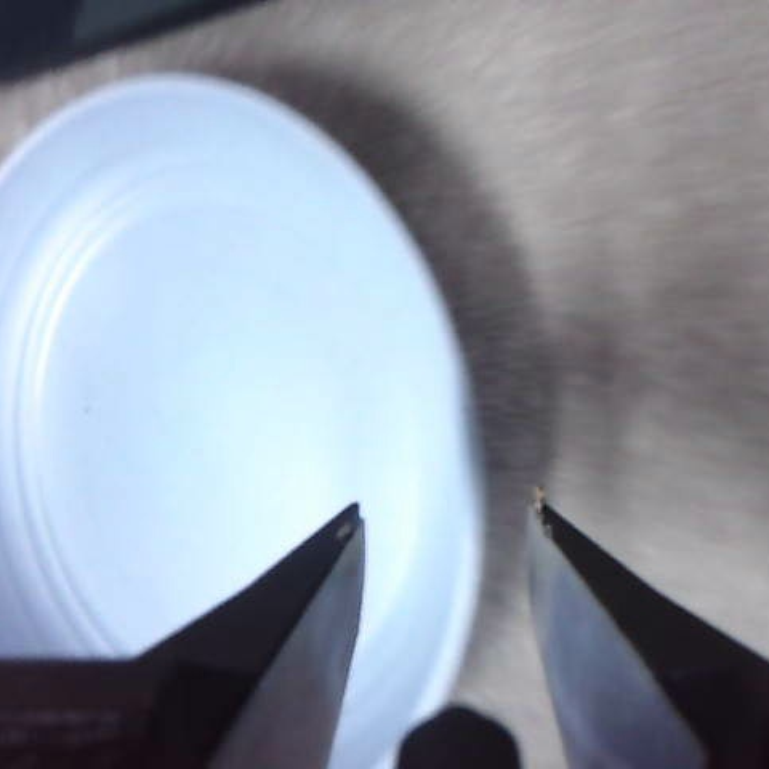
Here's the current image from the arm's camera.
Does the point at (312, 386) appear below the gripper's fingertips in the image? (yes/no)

No.

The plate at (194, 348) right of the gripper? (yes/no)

No.

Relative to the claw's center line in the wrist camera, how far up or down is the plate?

Up by 0.6 centimetres.

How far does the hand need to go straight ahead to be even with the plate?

9.4 centimetres.

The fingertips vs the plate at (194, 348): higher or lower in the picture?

Lower.

